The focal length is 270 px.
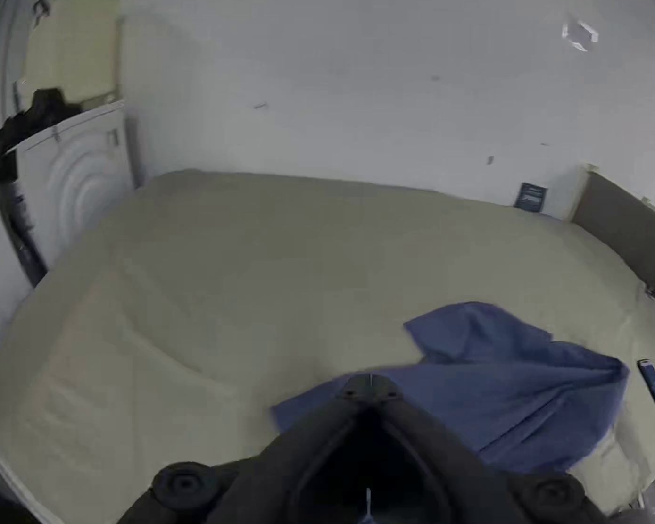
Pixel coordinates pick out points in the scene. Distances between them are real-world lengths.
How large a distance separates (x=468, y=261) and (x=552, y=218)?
2.883 feet

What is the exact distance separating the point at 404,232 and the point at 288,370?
497 mm

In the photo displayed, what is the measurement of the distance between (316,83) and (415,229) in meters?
0.67

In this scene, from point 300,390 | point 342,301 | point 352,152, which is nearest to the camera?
point 300,390

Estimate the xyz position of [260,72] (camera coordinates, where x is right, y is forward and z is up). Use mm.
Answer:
(-286, 846, 713)

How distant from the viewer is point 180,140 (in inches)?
39.56

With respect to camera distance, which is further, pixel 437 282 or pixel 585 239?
pixel 585 239

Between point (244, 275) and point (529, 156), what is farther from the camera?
point (529, 156)

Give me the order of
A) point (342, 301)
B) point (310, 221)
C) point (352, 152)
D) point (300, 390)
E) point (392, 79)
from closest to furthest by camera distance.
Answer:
point (300, 390)
point (342, 301)
point (310, 221)
point (392, 79)
point (352, 152)

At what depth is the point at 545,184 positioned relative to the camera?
39.32 inches

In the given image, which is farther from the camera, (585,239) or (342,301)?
(585,239)

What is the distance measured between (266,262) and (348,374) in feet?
0.98

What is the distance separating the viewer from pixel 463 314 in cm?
44.4

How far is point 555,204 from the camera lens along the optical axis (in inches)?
41.40

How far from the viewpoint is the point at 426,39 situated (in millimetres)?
721

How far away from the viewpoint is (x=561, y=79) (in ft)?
2.23

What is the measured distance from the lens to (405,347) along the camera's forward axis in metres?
0.40

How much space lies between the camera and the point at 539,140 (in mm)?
879

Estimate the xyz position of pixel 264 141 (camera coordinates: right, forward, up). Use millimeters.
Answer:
(-268, 1010, 486)

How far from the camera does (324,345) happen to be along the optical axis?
40.3cm

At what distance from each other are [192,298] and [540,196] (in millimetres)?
1499

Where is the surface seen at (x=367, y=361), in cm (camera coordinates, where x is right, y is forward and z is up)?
(5.6, 38.2, -15.1)

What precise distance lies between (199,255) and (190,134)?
74.9 cm
